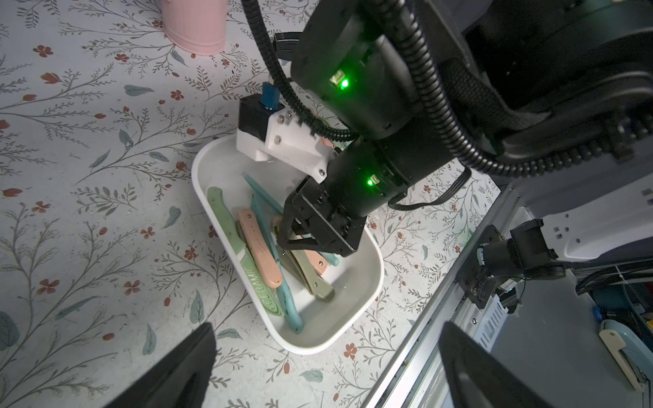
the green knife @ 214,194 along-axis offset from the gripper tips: 20cm.
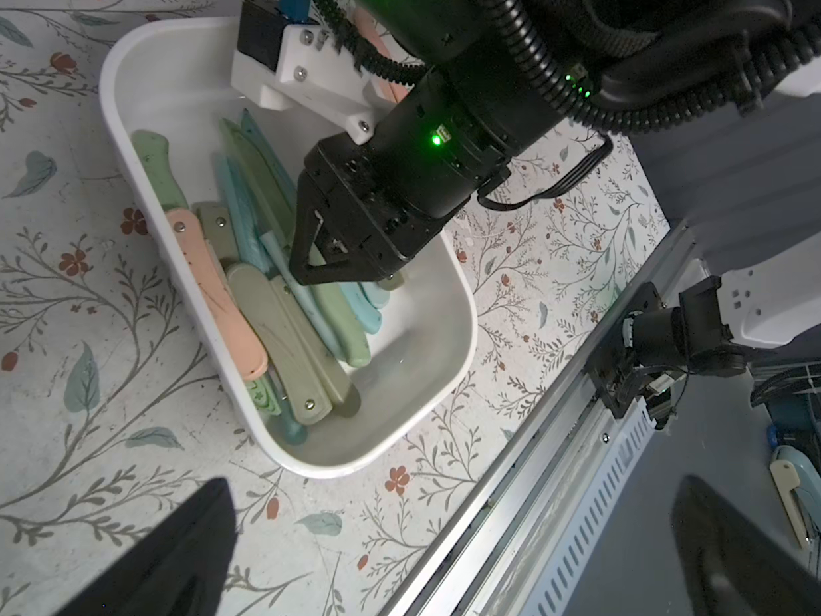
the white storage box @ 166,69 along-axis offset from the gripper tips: 21cm.
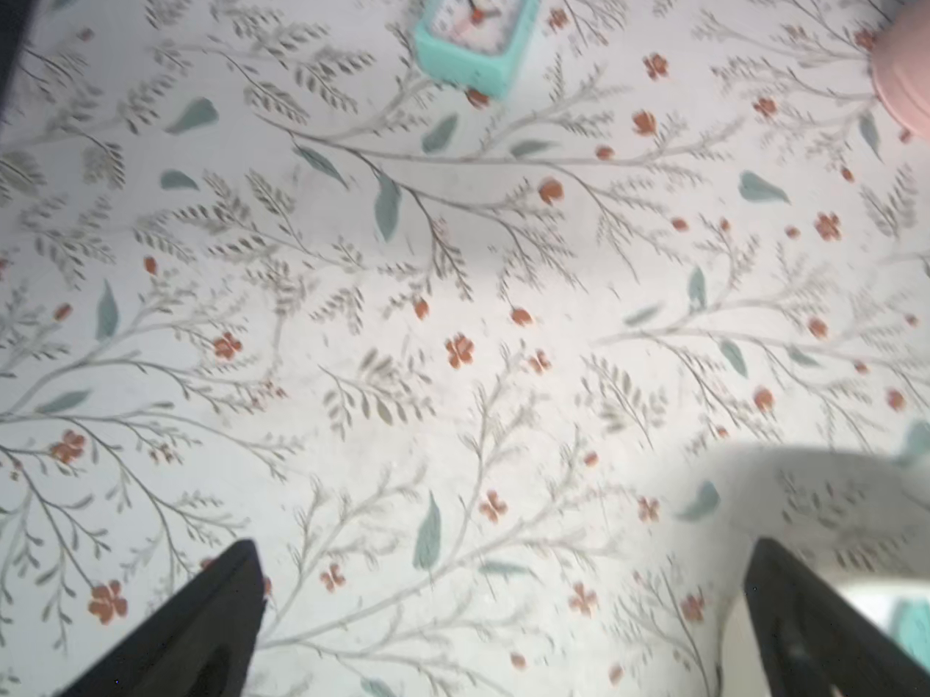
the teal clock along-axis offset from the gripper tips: 27cm.
